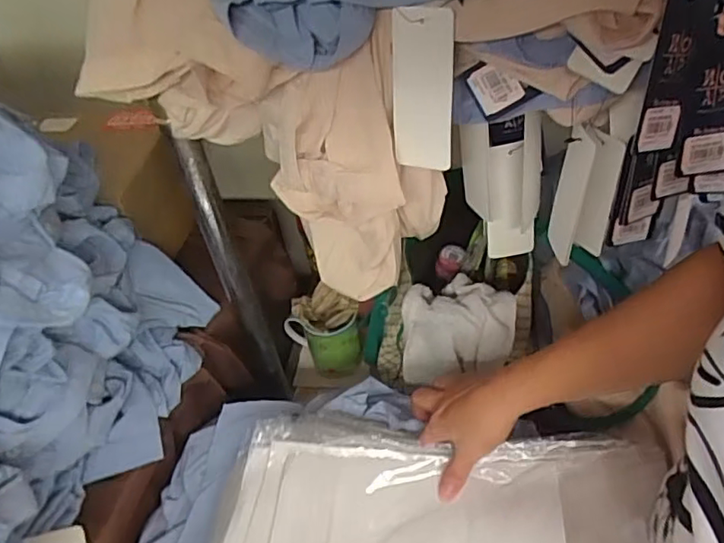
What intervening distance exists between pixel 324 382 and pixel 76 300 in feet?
1.485

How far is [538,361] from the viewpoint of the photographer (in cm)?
46.4

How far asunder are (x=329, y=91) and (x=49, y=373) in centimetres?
31.9

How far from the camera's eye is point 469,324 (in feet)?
2.077

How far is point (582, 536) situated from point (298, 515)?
24.7 cm

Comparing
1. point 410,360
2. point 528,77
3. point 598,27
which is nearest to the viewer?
point 598,27

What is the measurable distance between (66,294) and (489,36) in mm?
381

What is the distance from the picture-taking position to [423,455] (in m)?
0.554

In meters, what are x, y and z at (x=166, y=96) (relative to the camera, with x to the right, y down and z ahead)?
(-0.164, -0.149, 0.511)

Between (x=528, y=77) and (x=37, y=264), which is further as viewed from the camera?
(x=37, y=264)

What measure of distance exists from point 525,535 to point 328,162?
1.161 ft

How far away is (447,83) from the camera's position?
0.426 meters

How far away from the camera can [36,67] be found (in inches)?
34.80

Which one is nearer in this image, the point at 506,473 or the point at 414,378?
the point at 506,473

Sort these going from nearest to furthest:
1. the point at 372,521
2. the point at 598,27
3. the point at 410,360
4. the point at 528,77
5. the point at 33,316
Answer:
the point at 598,27 < the point at 528,77 < the point at 33,316 < the point at 372,521 < the point at 410,360

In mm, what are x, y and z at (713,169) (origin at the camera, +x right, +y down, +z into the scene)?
(274, -80, 433)

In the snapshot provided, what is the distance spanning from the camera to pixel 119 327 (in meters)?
0.588

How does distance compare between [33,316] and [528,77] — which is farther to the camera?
[33,316]

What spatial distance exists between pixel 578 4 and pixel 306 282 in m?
0.821

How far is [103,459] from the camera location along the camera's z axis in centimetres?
59.3

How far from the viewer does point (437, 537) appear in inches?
19.92

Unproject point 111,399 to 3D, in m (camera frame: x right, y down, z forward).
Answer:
(-0.244, 0.126, 0.601)

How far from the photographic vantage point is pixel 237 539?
1.754 ft
